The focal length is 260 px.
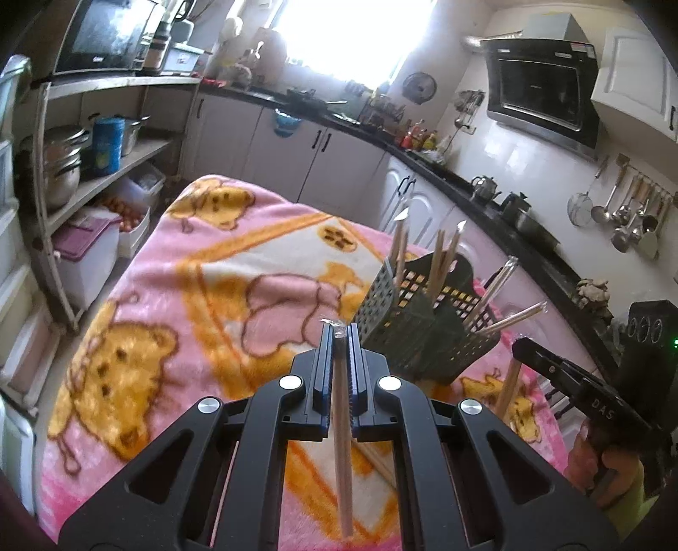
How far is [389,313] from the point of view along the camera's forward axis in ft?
0.842

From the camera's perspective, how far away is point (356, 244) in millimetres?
571

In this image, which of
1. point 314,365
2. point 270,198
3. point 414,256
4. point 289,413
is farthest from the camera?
point 414,256

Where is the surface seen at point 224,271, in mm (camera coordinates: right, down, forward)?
(-155, 1, 333)

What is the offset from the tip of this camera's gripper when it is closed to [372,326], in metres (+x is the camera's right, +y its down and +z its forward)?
(0.037, 0.025, 0.144)

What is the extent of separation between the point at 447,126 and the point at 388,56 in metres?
0.795

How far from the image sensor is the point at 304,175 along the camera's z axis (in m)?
1.584

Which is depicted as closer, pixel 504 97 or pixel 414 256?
pixel 414 256

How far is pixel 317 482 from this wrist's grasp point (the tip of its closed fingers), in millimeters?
167

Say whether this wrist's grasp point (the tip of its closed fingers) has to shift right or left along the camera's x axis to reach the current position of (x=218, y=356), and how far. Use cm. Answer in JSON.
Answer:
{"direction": "left", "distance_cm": 12.6}

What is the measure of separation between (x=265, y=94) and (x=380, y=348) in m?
1.893

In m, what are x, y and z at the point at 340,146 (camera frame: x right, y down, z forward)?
(0.011, -0.767, 1.495)

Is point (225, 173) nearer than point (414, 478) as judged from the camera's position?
No

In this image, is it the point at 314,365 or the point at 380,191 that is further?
the point at 380,191

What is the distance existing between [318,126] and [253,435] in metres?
1.614

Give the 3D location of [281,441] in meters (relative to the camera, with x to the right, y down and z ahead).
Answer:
(-0.016, 0.048, 0.060)

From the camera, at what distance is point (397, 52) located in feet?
5.201

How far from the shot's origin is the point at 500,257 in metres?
0.701

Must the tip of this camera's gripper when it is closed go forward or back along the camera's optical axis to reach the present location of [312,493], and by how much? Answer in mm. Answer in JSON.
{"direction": "forward", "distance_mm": 38}

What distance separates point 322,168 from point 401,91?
1050 millimetres

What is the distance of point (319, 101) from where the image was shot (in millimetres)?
1348

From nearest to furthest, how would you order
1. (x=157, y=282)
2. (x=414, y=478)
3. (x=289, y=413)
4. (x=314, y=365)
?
(x=414, y=478) < (x=289, y=413) < (x=314, y=365) < (x=157, y=282)

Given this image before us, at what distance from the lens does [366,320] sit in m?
0.299

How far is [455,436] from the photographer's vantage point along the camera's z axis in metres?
0.063

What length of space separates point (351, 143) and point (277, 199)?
113.6cm

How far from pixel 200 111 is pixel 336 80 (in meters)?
1.090

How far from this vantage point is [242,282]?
13.23 inches
